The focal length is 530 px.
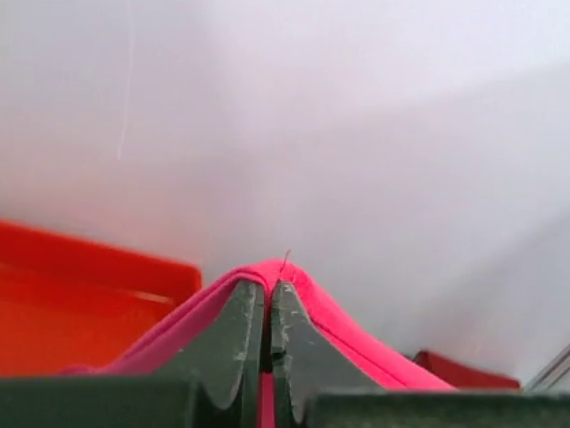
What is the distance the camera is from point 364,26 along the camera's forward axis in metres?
0.70

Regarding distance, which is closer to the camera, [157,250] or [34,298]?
[34,298]

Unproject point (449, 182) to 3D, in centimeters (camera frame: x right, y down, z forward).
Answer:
(26.0, -5.0, 85.1)

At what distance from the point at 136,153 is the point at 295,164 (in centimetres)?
23.6

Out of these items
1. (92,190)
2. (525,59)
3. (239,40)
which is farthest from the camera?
(92,190)

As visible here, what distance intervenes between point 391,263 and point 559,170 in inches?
12.14

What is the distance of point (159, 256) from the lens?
879 millimetres

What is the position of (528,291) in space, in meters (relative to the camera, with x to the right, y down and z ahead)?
(0.459, 0.147, 1.005)

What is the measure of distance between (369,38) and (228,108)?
0.21 metres

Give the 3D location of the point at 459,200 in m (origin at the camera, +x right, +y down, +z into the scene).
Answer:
(0.285, -0.022, 0.872)

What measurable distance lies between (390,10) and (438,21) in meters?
0.07

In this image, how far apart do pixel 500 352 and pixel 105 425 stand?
1.19 metres

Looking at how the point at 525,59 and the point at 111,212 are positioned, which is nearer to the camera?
the point at 525,59

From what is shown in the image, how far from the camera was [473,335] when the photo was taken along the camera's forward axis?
1.06 meters

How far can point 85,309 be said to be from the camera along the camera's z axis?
807mm

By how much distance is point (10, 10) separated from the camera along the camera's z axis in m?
0.65

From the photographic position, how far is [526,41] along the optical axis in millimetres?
734

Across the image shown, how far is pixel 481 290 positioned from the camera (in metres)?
0.99

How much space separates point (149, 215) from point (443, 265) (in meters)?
0.52

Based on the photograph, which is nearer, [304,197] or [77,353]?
[77,353]

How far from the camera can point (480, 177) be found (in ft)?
2.79

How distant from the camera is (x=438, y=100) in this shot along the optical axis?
0.77 metres

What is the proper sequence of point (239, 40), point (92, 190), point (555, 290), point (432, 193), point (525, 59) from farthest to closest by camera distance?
point (555, 290) → point (432, 193) → point (92, 190) → point (525, 59) → point (239, 40)
